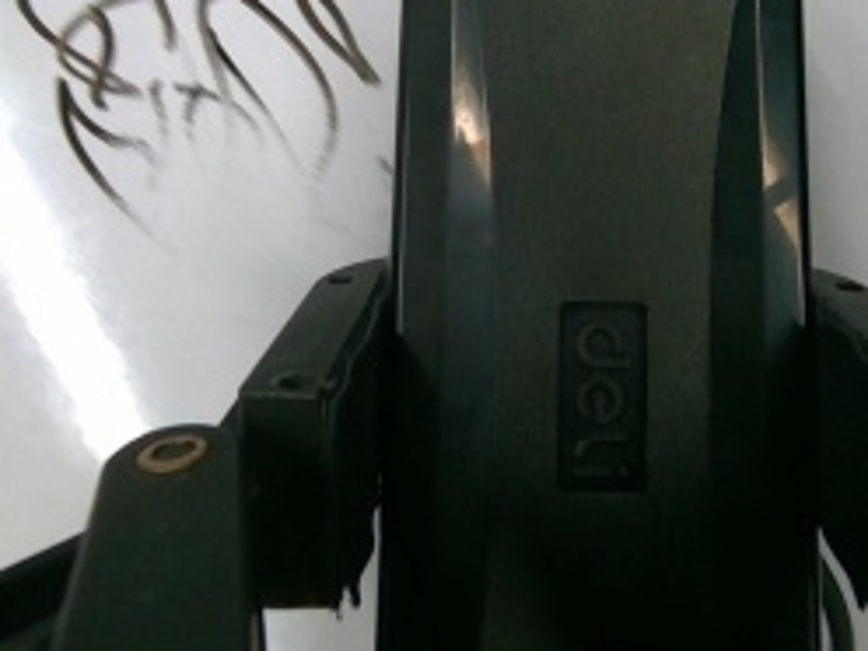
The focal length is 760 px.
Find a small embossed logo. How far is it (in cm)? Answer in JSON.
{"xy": [603, 327], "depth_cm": 7.5}
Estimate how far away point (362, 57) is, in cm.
11.9
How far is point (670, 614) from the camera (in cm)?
7.2
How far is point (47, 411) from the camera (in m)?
0.109
